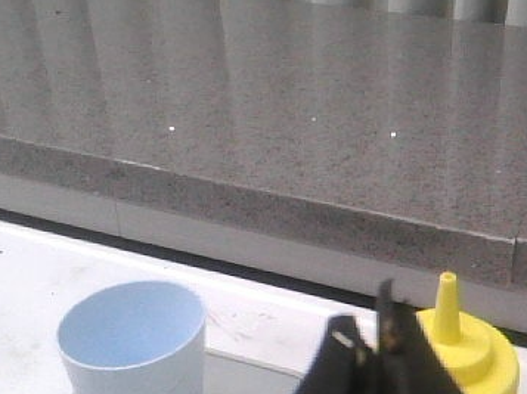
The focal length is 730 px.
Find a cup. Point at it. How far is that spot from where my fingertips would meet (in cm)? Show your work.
Where the fingertips would meet: pixel (378, 368), depth ≈ 11.7 cm
Cup: pixel (136, 371), depth ≈ 35.6 cm
Forward = object depth - fingertip depth = 35.6 - 11.7 = 23.9 cm
Right of the fingertips ≈ -11.2 cm
Down from the fingertips ≈ 6.6 cm
Total distance = √(forward² + right² + down²) = √(23.9² + (-11.2)² + 6.6²) = 27.2 cm
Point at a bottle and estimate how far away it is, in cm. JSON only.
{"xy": [479, 357], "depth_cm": 28.6}
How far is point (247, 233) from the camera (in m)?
0.621
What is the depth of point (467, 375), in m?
0.282
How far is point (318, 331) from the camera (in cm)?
57.4
